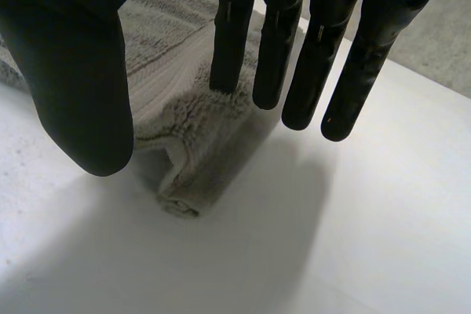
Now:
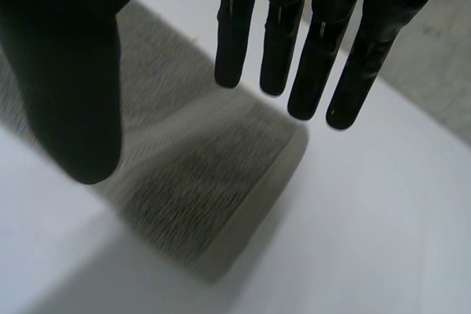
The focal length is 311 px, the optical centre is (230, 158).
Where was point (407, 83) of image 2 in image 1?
[403, 52]
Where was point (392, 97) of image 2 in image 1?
[394, 67]
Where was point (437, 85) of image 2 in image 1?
[436, 47]
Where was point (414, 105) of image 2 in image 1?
[416, 73]
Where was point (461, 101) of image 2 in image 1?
[465, 58]
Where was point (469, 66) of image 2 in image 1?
[465, 20]
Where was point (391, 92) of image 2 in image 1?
[390, 63]
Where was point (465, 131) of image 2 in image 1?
out of view
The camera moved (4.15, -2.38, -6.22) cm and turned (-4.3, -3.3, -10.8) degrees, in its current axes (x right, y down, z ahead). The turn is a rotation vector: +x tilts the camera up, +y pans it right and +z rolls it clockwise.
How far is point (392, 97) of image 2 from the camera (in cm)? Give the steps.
Same point in image 1: (394, 67)
Lens distortion: small
With the camera's turn undone = (394, 67) rotated by (4.3, 3.3, 10.8) degrees = (439, 74)
Disparity in x = 439 − 392 = 47 px
Pixels from centre = 439 − 230 = 209 px
Depth = (focal length × move right − pixels from centre × move ahead) / disparity = (311 × 4.15 − 209 × (-6.22)) / 47 = (1290.65 − (-1299.98)) / 47 = 2590.63 / 47 = 55.1 cm
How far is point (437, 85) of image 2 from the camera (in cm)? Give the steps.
Same point in image 1: (436, 47)
Lens distortion: small
With the camera's turn undone = (436, 47) rotated by (4.3, 3.3, 10.8) degrees = (490, 60)
Disparity in x = 490 − 437 = 53 px
Pixels from centre = 490 − 230 = 260 px
Depth = (focal length × move right − pixels from centre × move ahead) / disparity = (311 × 4.15 − 260 × (-6.22)) / 53 = (1290.65 − (-1617.2)) / 53 = 2907.85 / 53 = 54.9 cm
